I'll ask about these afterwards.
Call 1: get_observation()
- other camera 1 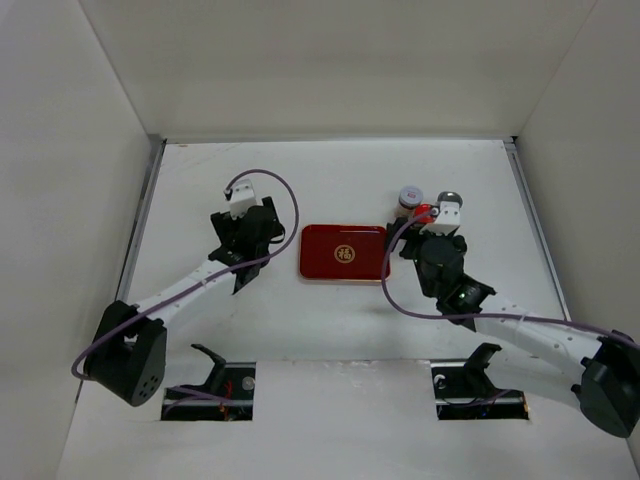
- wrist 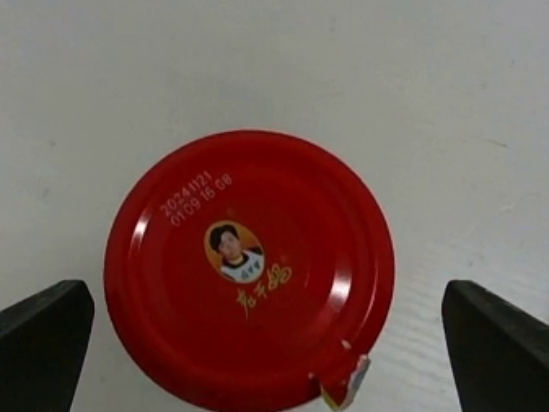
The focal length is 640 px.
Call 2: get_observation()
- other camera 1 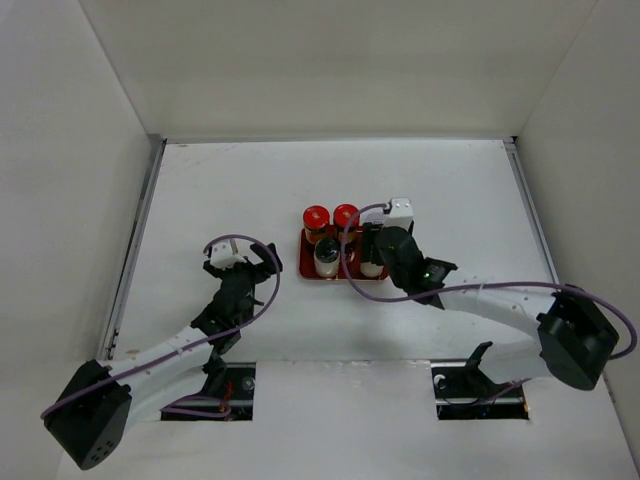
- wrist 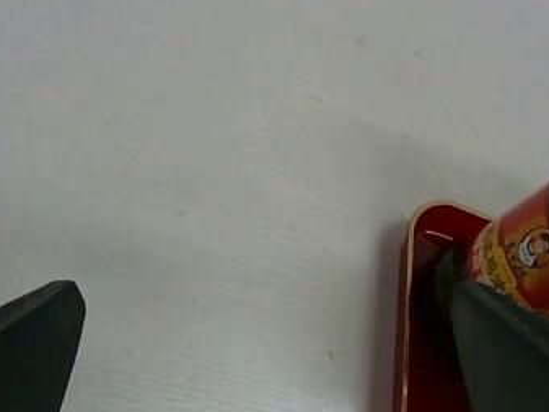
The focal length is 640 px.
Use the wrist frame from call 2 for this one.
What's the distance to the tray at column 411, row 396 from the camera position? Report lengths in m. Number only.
0.280

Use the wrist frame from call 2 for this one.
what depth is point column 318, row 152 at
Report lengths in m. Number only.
0.339

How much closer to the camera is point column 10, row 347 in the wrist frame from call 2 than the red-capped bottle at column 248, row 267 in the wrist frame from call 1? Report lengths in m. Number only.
0.025

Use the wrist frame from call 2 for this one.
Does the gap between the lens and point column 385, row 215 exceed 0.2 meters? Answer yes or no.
Yes.

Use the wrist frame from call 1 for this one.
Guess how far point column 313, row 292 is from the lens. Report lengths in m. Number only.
0.137

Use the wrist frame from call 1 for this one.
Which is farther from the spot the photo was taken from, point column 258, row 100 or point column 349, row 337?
point column 258, row 100

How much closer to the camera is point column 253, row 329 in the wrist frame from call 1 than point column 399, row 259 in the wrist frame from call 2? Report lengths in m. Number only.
0.190

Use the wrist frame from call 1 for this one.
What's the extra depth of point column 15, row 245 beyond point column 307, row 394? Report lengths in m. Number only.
0.148

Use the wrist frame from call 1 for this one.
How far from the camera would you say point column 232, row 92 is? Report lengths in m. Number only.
0.302

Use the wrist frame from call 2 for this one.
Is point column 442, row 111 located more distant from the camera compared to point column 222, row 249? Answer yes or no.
Yes.

